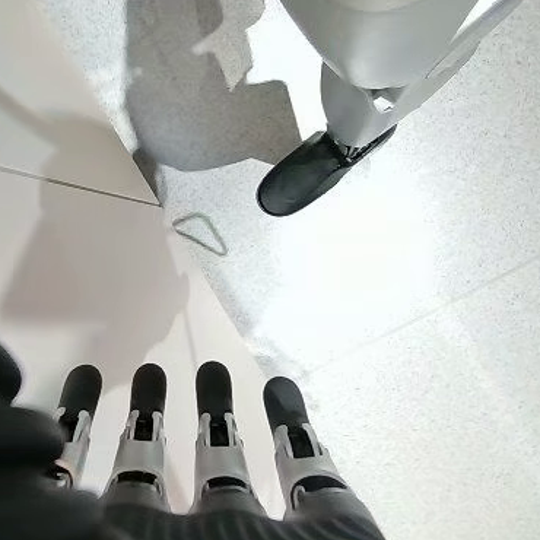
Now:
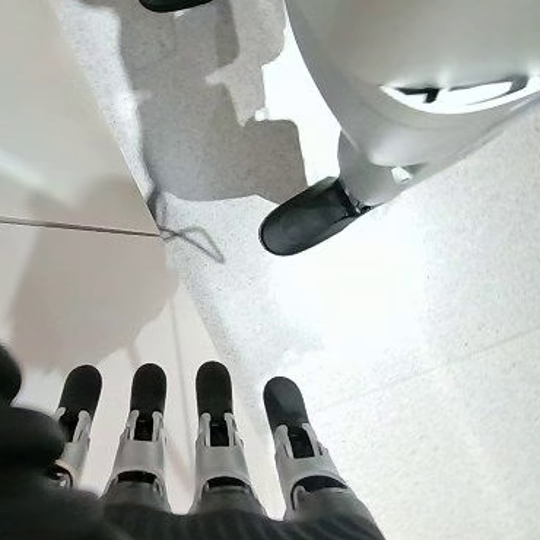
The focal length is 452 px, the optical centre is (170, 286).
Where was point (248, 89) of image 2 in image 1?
[232, 55]
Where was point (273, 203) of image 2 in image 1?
[268, 164]
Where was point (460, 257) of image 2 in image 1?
[455, 197]
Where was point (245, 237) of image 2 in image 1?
[243, 201]
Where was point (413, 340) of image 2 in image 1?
[416, 283]
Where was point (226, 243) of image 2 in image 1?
[225, 208]
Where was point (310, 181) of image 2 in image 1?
[302, 138]
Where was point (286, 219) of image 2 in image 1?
[282, 178]
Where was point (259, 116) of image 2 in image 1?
[247, 79]
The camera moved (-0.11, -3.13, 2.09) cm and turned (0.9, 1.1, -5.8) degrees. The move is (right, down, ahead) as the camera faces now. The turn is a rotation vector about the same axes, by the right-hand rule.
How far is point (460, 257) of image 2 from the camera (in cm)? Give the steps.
Match in image 1: (455, 197)
Lens distortion: too large to triangulate
Estimated depth ≈ 56.3 cm
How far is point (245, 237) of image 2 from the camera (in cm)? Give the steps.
Match in image 1: (243, 201)
Lens distortion: small
Corrected for the turn = (243, 201) rotated by (-0.9, -1.1, 5.8) degrees = (242, 216)
Parallax in y = 216 − 237 = -21 px
Pixels from centre = 216 − 286 = -70 px
Depth = (focal length × move down − pixels from centre × move ahead) / parallax = (452 × (-3.13) − (-70) × 2.09) / (-21) = (-1414.76 − (-146.3)) / (-21) = -1268.46 / (-21) = 60.4 cm
